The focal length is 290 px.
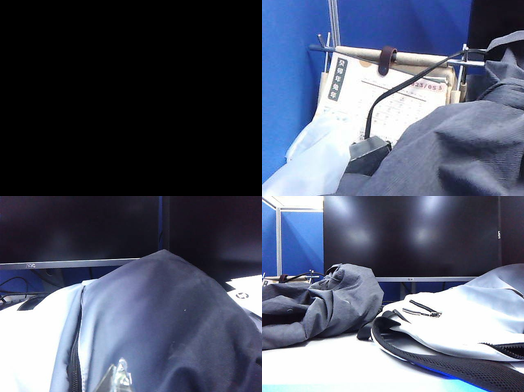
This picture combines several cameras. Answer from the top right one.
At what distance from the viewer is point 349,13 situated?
537 millimetres

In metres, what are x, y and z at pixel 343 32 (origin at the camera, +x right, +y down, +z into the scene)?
(-0.088, -0.117, 0.549)

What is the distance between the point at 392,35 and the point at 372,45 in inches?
1.65

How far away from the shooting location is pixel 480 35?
424 mm

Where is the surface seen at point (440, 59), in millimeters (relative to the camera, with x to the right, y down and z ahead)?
(62, -50, 380)

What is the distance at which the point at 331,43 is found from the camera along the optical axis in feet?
1.64

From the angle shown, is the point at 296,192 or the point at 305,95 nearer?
the point at 296,192

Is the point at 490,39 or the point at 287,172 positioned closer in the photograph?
the point at 287,172

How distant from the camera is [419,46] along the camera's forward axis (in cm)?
55.2

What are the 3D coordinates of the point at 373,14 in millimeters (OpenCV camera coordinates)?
(-34, -146, 537)

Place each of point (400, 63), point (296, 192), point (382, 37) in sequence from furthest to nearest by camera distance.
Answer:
point (382, 37), point (400, 63), point (296, 192)

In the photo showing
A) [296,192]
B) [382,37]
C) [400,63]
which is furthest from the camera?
[382,37]

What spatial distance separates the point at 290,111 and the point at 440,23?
30.5cm

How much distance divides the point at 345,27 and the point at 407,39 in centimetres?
11.2

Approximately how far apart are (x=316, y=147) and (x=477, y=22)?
27.3cm

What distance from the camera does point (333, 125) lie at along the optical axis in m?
0.35

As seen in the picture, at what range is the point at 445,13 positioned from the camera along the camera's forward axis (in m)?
0.52

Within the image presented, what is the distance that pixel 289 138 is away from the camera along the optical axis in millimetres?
360

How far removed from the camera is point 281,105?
1.114ft

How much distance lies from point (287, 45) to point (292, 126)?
9.4cm

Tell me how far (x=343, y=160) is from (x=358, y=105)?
0.11m

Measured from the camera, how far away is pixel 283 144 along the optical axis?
0.34m
